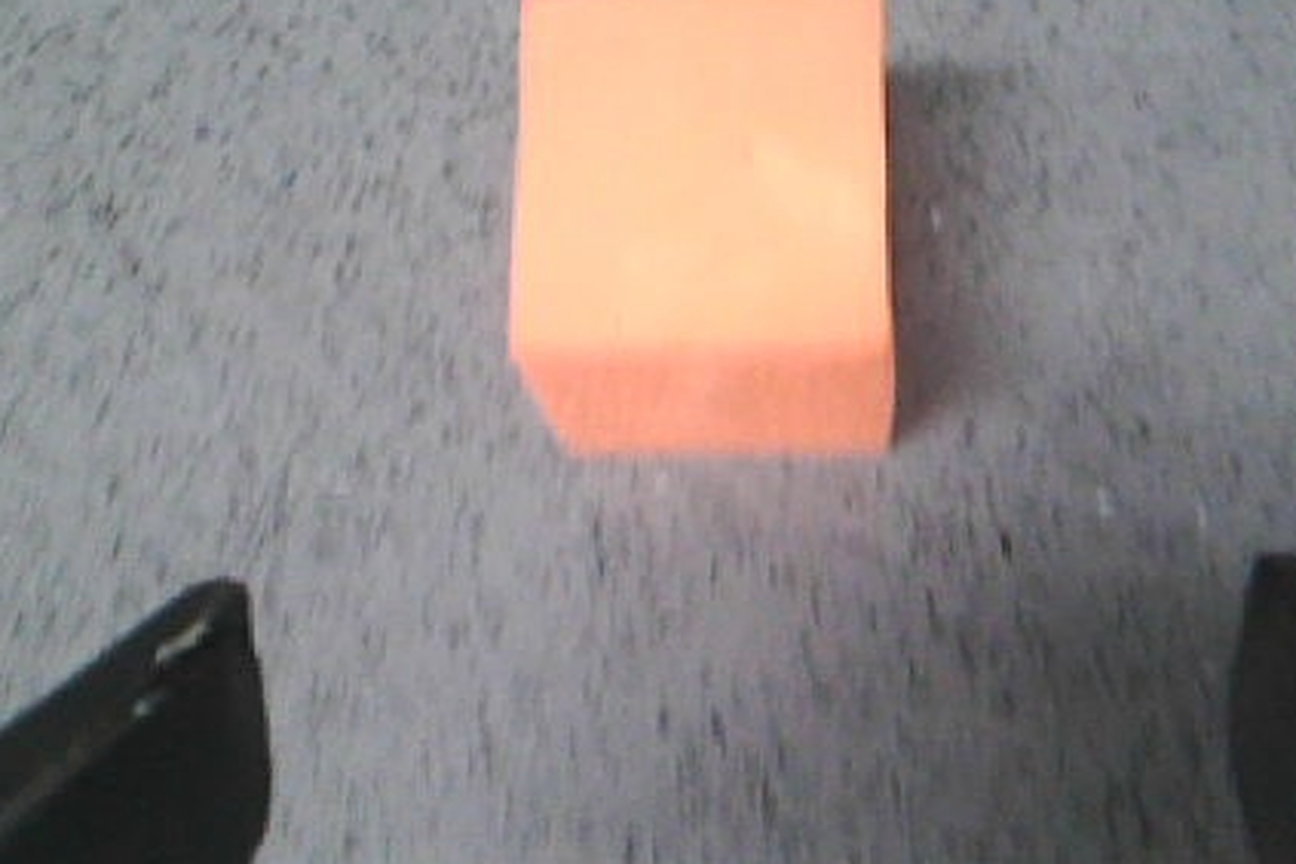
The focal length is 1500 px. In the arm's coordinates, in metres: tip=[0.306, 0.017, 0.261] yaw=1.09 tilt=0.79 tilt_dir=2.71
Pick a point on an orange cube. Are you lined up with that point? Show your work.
Orange cube: at (703, 185)
Going straight down, the gripper lands at: (828, 841)
Error right in the picture ≈ -0.015 m
Error up in the picture ≈ 0.091 m
Picture right, in the arm's axes = (cos(yaw), sin(yaw)) = (cos(1.09), sin(1.09)) = (0.462, 0.887)
Picture up, in the arm's axes = (-sin(yaw), cos(yaw)) = (-0.887, 0.462)
Move = error right × picture right + error up × picture up = -0.015 × (0.462, 0.887) + 0.091 × (-0.887, 0.462) = (-0.088, 0.029) m
Target = tip + move = (0.306, 0.017) + (-0.088, 0.029) = (0.218, 0.046) m
Distance to move = √((-0.088)² + 0.029²) = 0.093 m
Lined up (within 0.02 m)? 0.093 ≥ 0.02, so no
